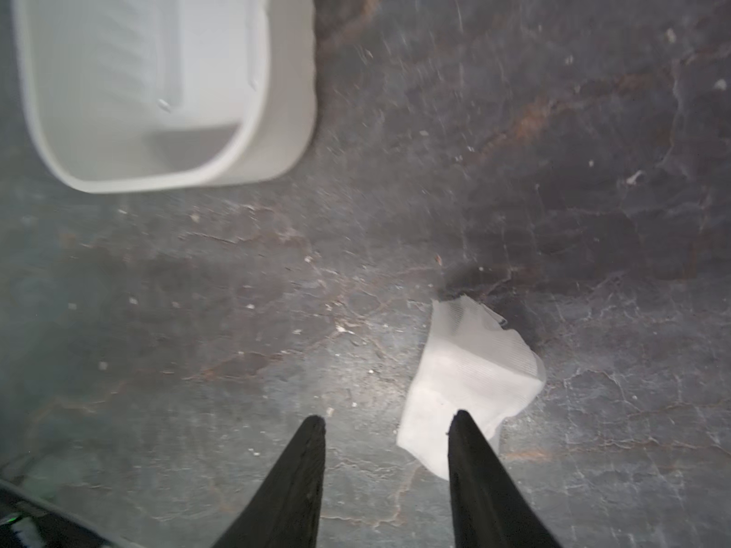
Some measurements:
Is the wipe @ 469,379 nearer to the camera than the spot at 96,196, or the other way round?
The wipe @ 469,379

Which is nearer in depth, the spot at 390,349 or the spot at 65,235?
The spot at 390,349

Quick one: depth of the spot at 617,113 (cm)? Roughly is fine. Write numbers in words.
Fourteen centimetres

Which has the lower depth value, the spot at 317,393 or the spot at 632,332?
The spot at 632,332

Work out how far the spot at 682,397 is from the camera's viewpoint. (Unit: cm) Roughly is fine. Write numbers in words.
Fourteen centimetres

Any idea how far the spot at 317,393 is from the wipe @ 469,379 (cm)? Roughly is fine. Write numbers in words.
Eleven centimetres

